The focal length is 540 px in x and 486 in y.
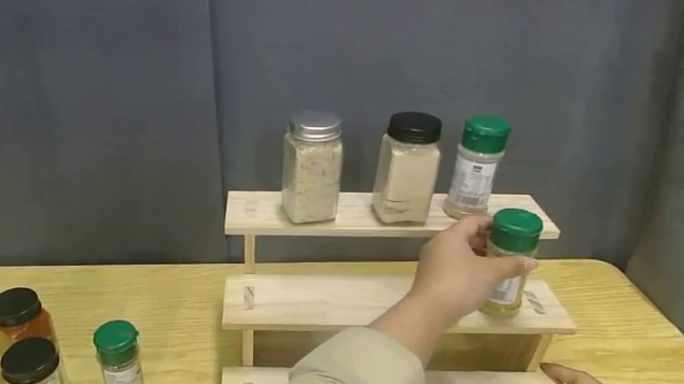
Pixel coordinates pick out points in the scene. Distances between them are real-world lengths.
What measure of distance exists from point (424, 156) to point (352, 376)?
0.701 ft

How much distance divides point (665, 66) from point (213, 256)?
1.759 ft

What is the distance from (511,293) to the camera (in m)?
0.474

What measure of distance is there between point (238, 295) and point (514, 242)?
0.232m

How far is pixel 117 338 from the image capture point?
0.434 m

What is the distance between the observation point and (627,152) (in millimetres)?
699

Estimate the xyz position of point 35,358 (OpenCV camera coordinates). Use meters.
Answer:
(-0.241, 0.147, 0.398)

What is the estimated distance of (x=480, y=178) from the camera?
0.489 metres

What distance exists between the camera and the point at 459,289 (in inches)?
15.46

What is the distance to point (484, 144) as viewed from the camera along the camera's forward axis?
47.3 cm

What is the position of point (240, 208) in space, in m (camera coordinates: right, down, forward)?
(-0.094, 0.017, 0.495)

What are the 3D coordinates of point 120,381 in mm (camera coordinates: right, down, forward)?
(-193, 184, 452)

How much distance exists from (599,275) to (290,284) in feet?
1.412

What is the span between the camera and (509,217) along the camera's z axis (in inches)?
17.85

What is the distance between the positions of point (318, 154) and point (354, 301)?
0.468 ft

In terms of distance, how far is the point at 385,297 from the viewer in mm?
480

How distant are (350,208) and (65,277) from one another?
37.4cm

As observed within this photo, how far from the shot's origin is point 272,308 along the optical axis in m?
0.461
